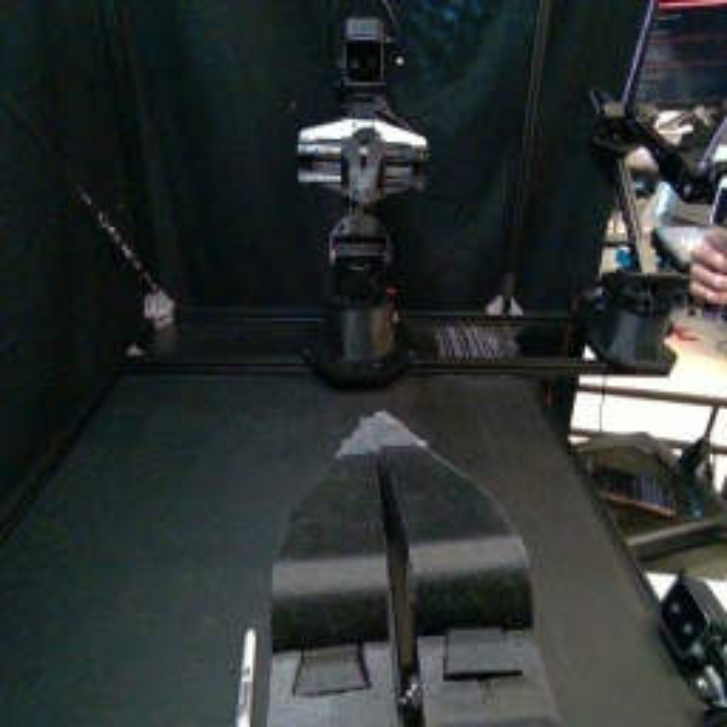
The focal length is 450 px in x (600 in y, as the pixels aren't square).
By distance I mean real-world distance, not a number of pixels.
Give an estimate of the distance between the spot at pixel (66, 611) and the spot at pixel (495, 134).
0.930 meters
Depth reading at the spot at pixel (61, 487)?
0.616 meters
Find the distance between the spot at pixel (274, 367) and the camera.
0.859 meters
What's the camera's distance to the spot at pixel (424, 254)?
1.005 meters
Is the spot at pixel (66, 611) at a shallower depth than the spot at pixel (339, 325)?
Yes
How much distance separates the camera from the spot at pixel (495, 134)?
0.917 meters
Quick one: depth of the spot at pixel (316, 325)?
0.972 meters
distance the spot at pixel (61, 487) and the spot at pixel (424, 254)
0.754 meters
